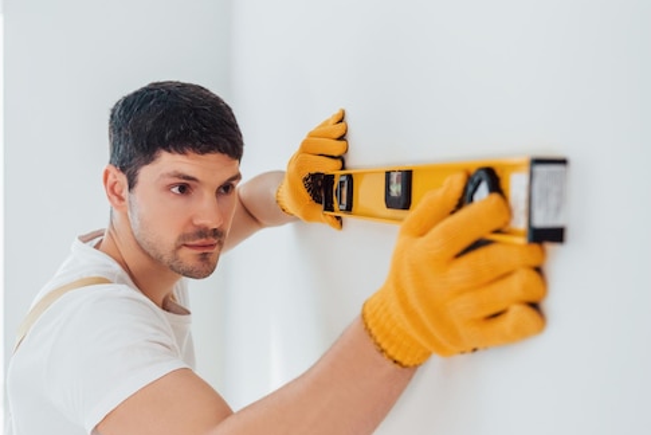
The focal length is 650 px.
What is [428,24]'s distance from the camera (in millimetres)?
831

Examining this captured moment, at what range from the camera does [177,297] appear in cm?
173

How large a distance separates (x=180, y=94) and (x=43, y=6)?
1338 millimetres

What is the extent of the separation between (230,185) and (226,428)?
0.64 m

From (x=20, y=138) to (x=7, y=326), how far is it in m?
0.68

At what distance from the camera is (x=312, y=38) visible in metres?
1.33

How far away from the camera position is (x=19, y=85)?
7.57 ft

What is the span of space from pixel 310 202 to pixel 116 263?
15.8 inches

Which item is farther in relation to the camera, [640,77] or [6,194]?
[6,194]

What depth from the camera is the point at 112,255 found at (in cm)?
135

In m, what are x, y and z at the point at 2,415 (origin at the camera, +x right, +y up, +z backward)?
(-1.38, -0.84, -2.74)

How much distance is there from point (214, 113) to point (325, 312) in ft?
1.46

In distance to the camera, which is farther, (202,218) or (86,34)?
(86,34)

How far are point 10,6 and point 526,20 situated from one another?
2166 millimetres

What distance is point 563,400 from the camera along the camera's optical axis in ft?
1.94

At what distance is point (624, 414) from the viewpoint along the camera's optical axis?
52cm

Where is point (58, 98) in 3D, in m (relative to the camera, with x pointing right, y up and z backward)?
(-0.96, 0.43, -2.35)

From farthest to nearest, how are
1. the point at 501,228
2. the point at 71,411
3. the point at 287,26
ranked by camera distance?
the point at 287,26 → the point at 71,411 → the point at 501,228

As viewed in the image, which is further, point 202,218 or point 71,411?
point 202,218

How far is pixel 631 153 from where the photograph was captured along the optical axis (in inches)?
20.3

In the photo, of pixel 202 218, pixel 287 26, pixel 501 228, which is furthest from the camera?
pixel 287 26

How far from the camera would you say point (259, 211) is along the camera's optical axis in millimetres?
1651

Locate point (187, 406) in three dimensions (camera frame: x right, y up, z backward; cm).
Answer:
(-18, -25, -86)
